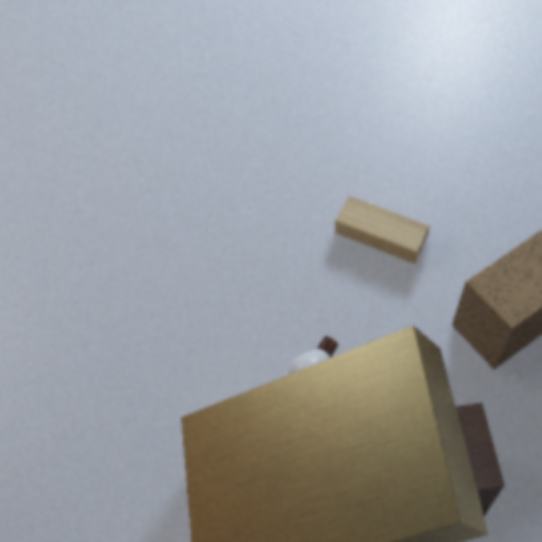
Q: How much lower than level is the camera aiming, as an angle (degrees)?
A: 58 deg.
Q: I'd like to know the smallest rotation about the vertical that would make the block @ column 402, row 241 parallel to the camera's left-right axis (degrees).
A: 26 deg.
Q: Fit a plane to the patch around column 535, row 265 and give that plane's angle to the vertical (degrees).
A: 90 deg.
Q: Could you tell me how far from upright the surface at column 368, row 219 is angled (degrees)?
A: 89 deg.
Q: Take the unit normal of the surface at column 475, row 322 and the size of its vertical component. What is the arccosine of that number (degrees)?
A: 90 deg.
